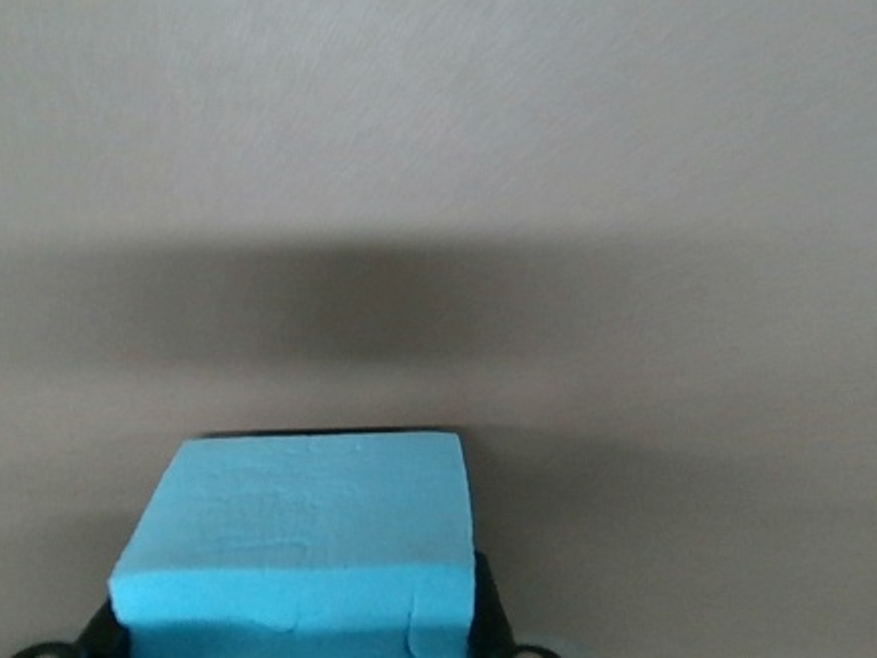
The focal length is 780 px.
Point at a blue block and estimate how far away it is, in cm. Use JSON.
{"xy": [294, 578], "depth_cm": 12.4}
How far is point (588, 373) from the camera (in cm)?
18.2
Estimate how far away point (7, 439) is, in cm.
18.8
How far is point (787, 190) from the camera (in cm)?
17.2
